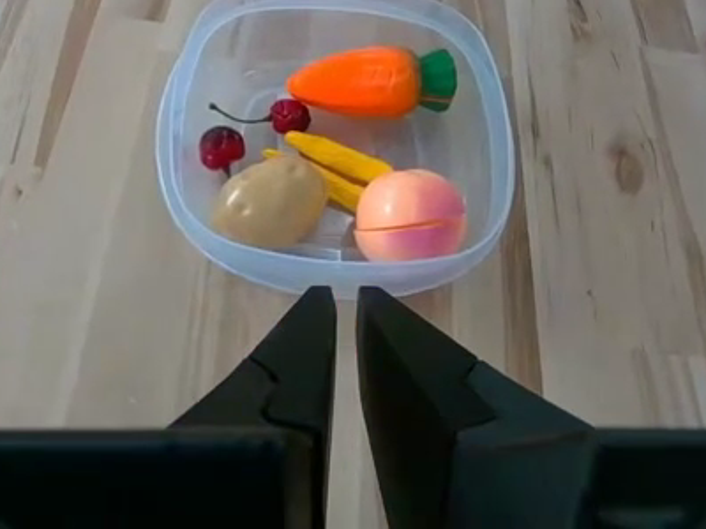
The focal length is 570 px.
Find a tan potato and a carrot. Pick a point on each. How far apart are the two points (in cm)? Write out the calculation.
Tan potato: pixel (269, 208), depth ≈ 27.2 cm
Carrot: pixel (366, 81), depth ≈ 30.5 cm
Gap across the image ≈ 8.4 cm
Depth gap = 30.5 - 27.2 = 3.3 cm
Total distance = sqrt(gap across the image^2 + depth gap^2) = sqrt(8.4^2 + 3.3^2) = 9.0 cm
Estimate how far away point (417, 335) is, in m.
0.083
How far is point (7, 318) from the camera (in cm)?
27.6
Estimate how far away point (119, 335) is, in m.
0.277
